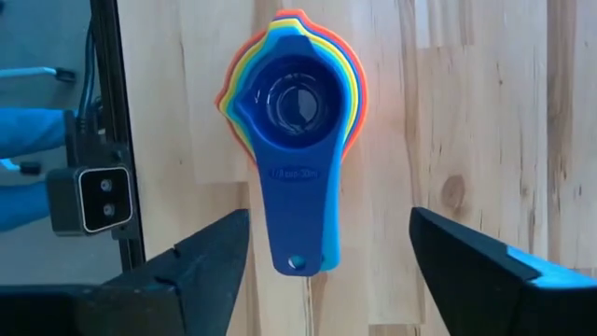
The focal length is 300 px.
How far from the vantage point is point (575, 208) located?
0.708 feet

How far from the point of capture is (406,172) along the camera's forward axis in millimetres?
226

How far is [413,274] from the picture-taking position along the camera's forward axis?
232 millimetres

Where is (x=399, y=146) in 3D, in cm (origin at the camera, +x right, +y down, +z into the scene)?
(7.0, -1.7, 22.5)

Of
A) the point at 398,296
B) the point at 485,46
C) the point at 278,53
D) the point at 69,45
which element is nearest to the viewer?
the point at 278,53

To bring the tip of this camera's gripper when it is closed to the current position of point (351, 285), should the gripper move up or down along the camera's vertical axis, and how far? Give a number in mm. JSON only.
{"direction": "down", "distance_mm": 73}

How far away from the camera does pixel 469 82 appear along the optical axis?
0.216m

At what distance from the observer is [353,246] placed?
9.26 inches

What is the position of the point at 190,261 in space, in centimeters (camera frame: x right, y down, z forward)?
(-2.5, 2.0, 6.5)

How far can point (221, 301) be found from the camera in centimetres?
7.9

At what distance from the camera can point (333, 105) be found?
0.163m

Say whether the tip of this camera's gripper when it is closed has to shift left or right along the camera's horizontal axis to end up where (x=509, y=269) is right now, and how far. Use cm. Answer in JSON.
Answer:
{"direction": "right", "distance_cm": 3.3}

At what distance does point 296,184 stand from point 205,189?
0.110m

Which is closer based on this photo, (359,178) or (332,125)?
(332,125)

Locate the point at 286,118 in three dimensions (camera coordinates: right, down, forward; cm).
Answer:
(-1.0, -2.8, 17.2)

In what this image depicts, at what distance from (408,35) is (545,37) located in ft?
0.304

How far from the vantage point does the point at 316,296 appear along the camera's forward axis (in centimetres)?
24.2

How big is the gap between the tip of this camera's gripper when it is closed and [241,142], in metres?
0.086

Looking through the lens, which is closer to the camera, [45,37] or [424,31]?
[424,31]

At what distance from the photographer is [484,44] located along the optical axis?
0.213m

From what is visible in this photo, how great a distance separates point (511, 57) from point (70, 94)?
1384 mm

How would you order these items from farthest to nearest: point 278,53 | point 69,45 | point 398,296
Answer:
point 69,45 → point 398,296 → point 278,53

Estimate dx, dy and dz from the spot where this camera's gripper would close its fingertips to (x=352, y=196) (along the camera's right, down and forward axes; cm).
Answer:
(2.6, 0.3, 12.3)

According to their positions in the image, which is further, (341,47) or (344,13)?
(344,13)

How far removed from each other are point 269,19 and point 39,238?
148.7 cm

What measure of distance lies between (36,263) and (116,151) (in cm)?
141.4

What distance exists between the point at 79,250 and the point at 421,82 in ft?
4.680
